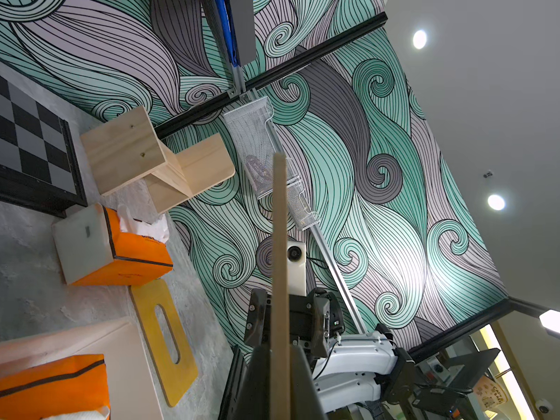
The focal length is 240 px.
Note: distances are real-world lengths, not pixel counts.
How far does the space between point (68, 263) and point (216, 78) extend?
630 mm

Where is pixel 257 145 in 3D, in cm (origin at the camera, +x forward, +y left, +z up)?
(73.2, 7.1, 18.8)

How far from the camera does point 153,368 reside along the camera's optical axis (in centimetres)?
37.0

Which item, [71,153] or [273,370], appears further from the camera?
[71,153]

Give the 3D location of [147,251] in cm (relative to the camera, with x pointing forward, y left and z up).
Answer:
(36.9, 21.3, -6.2)

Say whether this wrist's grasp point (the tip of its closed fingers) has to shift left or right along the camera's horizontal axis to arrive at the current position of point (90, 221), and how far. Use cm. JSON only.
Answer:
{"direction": "left", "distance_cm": 25.0}

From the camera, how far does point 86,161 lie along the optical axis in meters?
0.429

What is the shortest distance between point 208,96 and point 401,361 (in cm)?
85.7

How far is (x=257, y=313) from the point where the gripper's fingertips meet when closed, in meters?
0.215

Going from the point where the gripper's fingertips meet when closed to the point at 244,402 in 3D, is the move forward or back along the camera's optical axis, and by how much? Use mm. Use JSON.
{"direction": "back", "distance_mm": 33}

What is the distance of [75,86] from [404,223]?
3.271ft

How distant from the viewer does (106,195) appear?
437mm

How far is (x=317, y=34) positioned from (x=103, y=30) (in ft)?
1.983

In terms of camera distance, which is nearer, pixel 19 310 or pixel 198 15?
pixel 19 310

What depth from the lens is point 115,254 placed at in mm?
301

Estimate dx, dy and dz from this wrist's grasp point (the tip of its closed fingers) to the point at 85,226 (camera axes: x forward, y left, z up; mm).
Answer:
(210, 257, 31)

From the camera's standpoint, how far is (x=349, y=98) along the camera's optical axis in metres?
0.831

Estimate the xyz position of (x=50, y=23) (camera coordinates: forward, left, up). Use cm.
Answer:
(39.4, 39.3, 29.9)

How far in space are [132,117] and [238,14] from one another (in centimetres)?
26.4

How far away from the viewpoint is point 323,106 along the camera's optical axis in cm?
82.3

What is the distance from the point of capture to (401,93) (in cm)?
84.7

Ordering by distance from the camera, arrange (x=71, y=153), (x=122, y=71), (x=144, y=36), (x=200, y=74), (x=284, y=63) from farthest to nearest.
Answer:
(x=284, y=63) → (x=200, y=74) → (x=122, y=71) → (x=144, y=36) → (x=71, y=153)

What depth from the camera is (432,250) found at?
85.6 cm

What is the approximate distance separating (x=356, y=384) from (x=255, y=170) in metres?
0.562

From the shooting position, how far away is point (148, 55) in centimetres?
54.7

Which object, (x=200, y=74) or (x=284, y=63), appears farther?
(x=284, y=63)

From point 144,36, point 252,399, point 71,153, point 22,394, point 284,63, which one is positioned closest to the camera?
point 252,399
